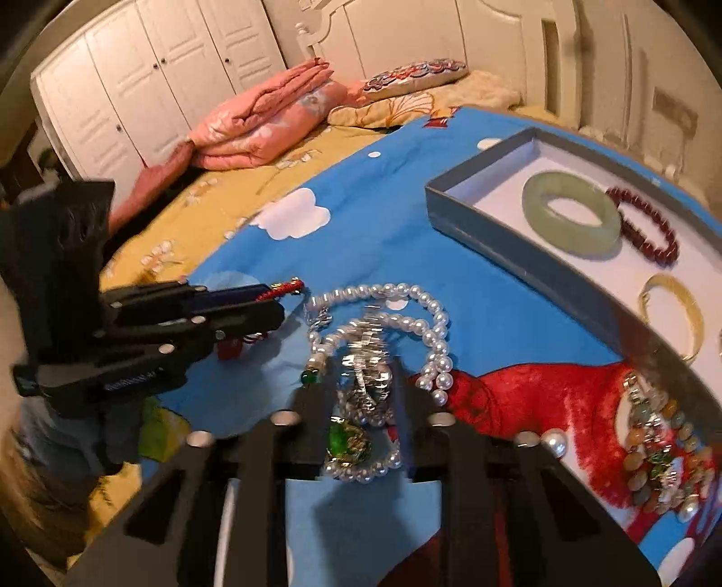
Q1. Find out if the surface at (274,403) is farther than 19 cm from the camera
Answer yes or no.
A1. No.

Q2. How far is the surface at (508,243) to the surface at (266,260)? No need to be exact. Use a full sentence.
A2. Measured in 3D, the distance from the surface at (508,243) to the surface at (266,260) is 17 cm.

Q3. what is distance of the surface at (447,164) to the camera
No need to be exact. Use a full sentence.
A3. From the lens, the surface at (447,164) is about 23 cm away.

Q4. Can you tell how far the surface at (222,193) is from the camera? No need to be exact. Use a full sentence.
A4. From the lens, the surface at (222,193) is about 78 cm away.

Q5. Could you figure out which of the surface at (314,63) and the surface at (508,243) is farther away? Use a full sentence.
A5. Out of the surface at (314,63) and the surface at (508,243), the one further from the camera is the surface at (314,63).

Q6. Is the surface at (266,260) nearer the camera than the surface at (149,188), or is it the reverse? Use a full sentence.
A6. Of the surface at (266,260) and the surface at (149,188), the lower depth value goes to the surface at (266,260).

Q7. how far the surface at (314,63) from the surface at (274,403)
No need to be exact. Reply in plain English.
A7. Straight-line distance, the surface at (314,63) to the surface at (274,403): 125 cm.

